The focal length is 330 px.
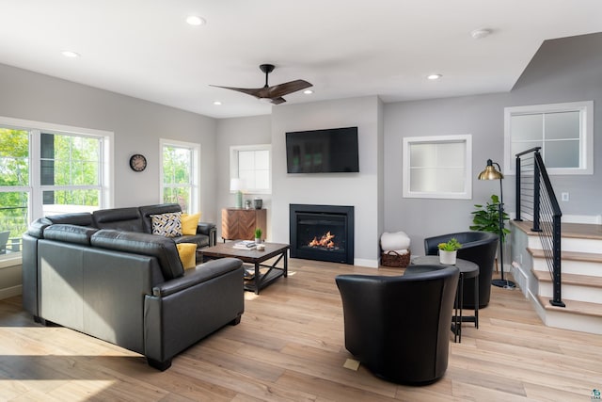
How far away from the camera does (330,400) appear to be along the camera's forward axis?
2037 mm

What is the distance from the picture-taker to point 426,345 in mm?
2100

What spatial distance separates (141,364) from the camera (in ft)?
7.95

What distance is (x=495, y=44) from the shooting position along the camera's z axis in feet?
10.4

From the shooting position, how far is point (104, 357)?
2525 mm

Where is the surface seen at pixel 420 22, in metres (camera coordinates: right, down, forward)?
(0.98, -1.47, 2.73)

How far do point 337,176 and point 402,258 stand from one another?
1608 mm

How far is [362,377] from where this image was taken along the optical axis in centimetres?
227

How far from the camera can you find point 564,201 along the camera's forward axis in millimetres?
4602

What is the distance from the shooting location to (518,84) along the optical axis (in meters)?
4.73

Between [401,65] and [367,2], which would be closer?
[367,2]

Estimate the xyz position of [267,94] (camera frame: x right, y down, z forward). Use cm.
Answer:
(-36, -115, 360)

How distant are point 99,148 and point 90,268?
2.99m

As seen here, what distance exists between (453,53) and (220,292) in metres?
3.25

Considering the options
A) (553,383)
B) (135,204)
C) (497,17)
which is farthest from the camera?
(135,204)

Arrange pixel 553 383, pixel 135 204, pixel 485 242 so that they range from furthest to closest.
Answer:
pixel 135 204 > pixel 485 242 > pixel 553 383

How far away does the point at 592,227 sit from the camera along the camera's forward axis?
4.13 meters

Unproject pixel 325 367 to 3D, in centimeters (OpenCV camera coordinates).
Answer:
(18, 120, 240)

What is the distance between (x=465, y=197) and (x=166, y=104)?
16.8 ft

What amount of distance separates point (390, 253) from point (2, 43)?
5.20 m

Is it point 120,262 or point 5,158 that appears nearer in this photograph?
point 120,262

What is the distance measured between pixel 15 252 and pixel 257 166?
4.07 metres

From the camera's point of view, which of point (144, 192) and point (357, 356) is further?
point (144, 192)
